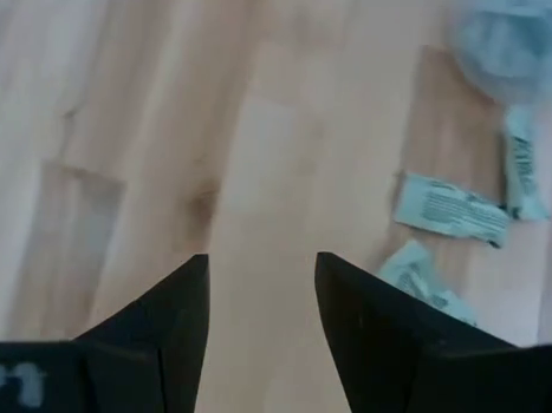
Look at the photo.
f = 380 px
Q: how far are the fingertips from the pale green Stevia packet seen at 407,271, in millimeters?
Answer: Around 122 mm.
